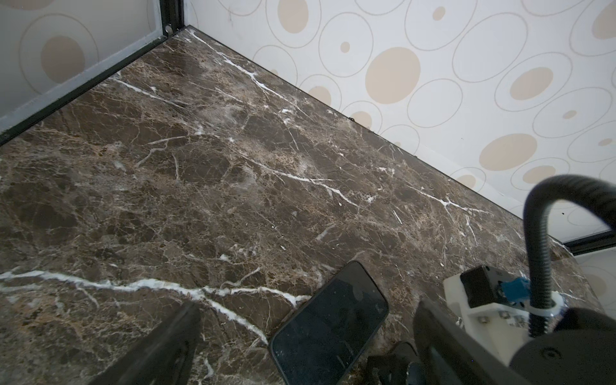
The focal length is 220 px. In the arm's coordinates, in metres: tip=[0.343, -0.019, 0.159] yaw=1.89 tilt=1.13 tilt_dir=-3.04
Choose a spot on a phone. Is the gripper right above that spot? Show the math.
Phone: pixel (317, 345)
Spot straight below the gripper: (238, 339)
Offset right in the picture ≈ 0.078 m
Offset up in the picture ≈ -0.005 m
Picture right, in the arm's axes = (cos(yaw), sin(yaw)) = (cos(1.89), sin(1.89)) = (-0.314, 0.949)
Picture up, in the arm's axes = (-sin(yaw), cos(yaw)) = (-0.949, -0.314)
Move = offset right * picture right + offset up * picture up = 0.078 * (-0.314, 0.949) + (-0.005) * (-0.949, -0.314) = (-0.020, 0.076) m
New position = tip + move = (0.343, -0.019) + (-0.020, 0.076) = (0.323, 0.057) m
Length of the move = sqrt((-0.020)^2 + 0.076^2) = 0.079 m
Lined up (within 0.02 m)? 0.079 >= 0.02, so no
